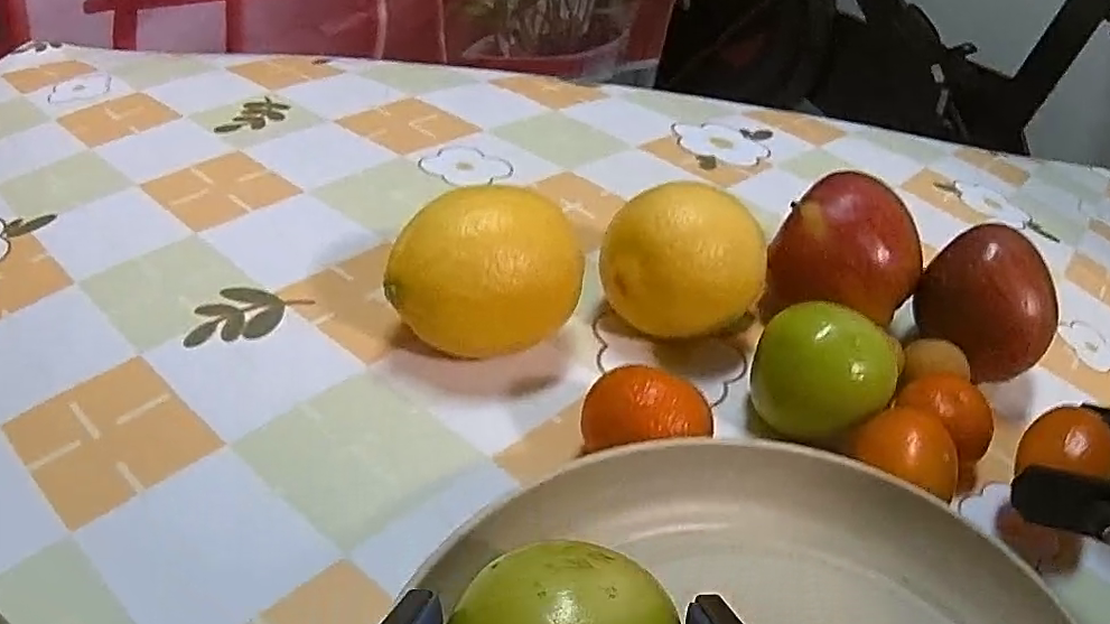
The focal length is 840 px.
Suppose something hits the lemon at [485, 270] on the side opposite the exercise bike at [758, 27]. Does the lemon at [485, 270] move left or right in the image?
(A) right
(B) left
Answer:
A
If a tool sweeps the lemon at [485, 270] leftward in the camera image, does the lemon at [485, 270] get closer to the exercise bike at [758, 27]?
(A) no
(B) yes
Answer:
A
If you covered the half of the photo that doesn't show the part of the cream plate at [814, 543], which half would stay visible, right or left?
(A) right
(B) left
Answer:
A
